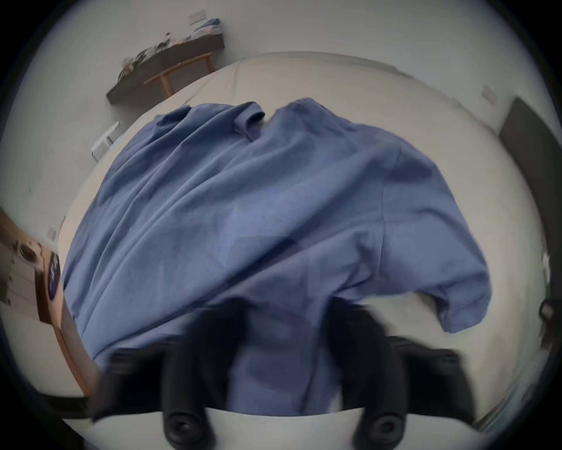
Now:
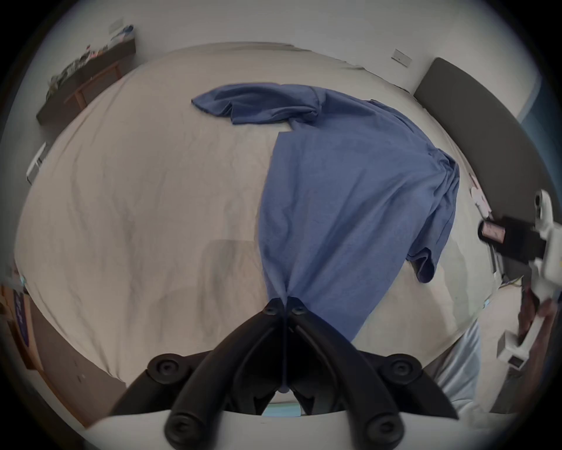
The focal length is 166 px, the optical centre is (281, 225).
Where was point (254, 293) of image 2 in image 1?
out of view
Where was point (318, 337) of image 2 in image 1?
on the gripper
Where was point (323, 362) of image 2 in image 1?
on the gripper
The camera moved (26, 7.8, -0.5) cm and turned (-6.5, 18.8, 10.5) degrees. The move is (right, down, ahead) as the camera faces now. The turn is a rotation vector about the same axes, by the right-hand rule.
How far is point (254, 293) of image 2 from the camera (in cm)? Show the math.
In image 1: out of view, so can't triangulate
Depth by eye ~ 13.3 cm
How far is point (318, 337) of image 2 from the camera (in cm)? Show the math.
In image 1: it moves with the camera, so can't triangulate
Depth by eye ~ 6.4 cm
